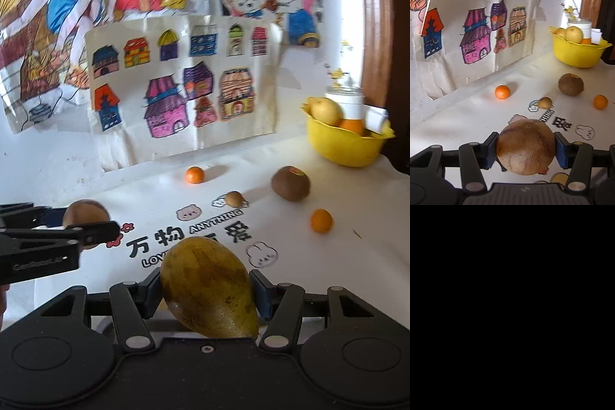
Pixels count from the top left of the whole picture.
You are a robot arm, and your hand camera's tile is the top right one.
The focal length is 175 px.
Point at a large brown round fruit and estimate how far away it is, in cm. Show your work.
Pixel: (571, 85)
Opposite edges: (570, 73), (570, 96)
Apparent span = 96 - 73 = 23 px
Physical span ≈ 5.6 cm
Distance = focal length * physical span / apparent span = 175 * 5.6 / 23 = 42.6 cm
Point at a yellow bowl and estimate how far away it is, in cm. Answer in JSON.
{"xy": [579, 52], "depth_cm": 49.9}
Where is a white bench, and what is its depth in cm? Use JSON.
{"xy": [468, 114], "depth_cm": 32.6}
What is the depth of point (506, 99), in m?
0.385
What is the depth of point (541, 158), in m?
0.121
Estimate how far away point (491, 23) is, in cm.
34.4
